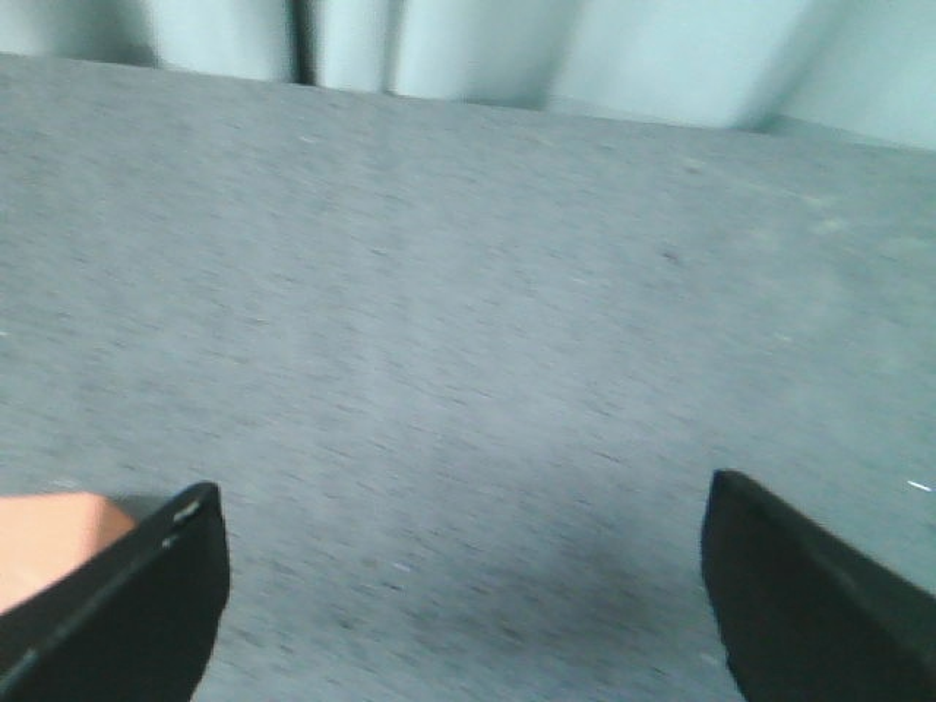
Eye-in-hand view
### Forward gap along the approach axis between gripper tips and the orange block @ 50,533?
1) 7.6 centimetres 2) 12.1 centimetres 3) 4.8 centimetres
2) 12.1 centimetres

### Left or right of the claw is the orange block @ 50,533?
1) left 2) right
1) left

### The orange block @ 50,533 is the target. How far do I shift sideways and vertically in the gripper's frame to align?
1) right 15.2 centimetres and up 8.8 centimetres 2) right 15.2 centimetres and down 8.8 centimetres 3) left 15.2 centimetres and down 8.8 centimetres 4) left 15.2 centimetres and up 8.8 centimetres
3) left 15.2 centimetres and down 8.8 centimetres

